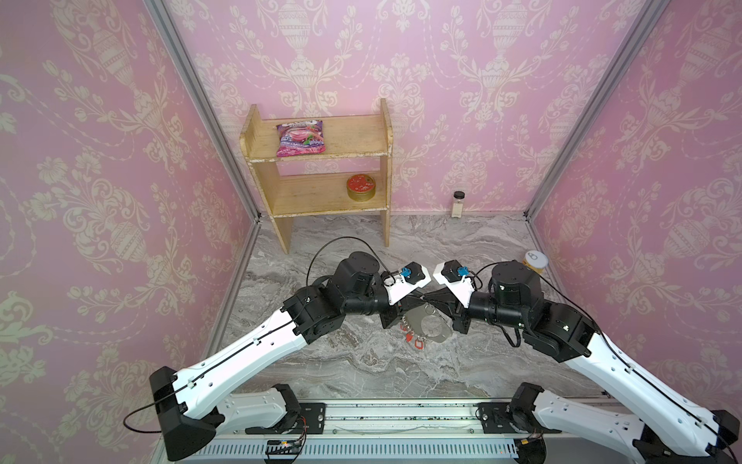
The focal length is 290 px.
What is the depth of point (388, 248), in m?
1.114
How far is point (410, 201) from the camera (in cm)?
123.3
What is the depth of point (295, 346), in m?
0.455
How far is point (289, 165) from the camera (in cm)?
109.0
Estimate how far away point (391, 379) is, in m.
0.812
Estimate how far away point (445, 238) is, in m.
1.151
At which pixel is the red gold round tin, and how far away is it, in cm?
(360, 188), 96.5 cm
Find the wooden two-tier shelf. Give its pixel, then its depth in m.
(286, 197), 0.990 m
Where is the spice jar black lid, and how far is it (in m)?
(458, 196), 1.173 m
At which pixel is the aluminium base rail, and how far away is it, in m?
(326, 417), 0.765 m
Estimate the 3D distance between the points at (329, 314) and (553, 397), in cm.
53.1
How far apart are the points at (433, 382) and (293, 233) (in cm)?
75.1
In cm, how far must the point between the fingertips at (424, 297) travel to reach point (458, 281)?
12.9
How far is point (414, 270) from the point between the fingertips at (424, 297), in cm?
14.0
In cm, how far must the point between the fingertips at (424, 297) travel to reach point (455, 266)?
14.0
